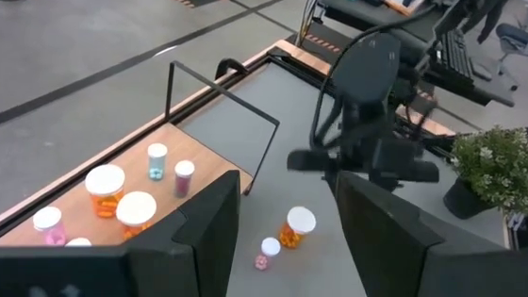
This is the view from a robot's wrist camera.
From the end effector's own viewpoint, up or down to point at the small pink bottle near column 48, row 216? Tell me briefly.
Nudge it down.

How far in the gripper's pointing direction does the white cap near column 105, row 178 lie beyond the fingertips? Tell me briefly.
About 9.2 in, forward only.

After a 4 in push forward along its pointing axis, is the end effector still shy of the small pink bottle near column 48, row 216?
yes

